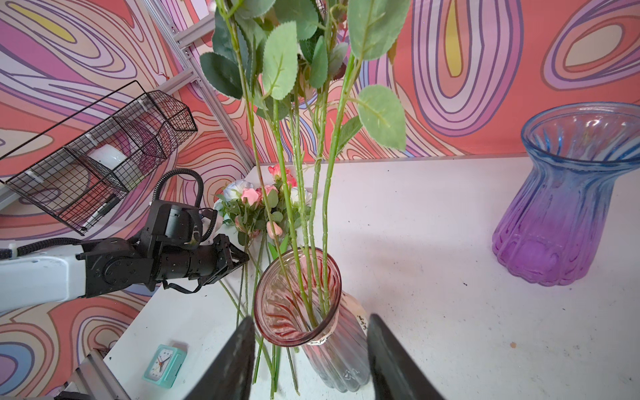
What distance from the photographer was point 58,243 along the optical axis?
30.3 centimetres

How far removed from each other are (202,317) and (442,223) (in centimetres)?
56.9

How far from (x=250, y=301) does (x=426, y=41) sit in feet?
2.121

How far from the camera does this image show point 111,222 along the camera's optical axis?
0.616 metres

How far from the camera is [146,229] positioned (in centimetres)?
36.1

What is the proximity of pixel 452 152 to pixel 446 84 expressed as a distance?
0.169 meters

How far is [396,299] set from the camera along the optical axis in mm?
393

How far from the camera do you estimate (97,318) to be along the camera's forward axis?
600mm

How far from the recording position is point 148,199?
69.0cm

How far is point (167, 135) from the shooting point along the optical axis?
68.4cm

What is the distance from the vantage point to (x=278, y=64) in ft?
0.527

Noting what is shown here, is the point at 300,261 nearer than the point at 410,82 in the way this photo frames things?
Yes

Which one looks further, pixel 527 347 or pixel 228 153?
pixel 228 153

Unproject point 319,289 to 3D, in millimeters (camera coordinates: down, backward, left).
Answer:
(98, -260, -14)

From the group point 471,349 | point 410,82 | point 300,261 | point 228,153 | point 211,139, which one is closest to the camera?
point 300,261

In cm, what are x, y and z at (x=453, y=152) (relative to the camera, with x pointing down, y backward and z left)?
(-11.4, -58.7, -38.6)

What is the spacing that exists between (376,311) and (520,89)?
0.501 metres

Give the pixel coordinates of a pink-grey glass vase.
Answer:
(297,301)
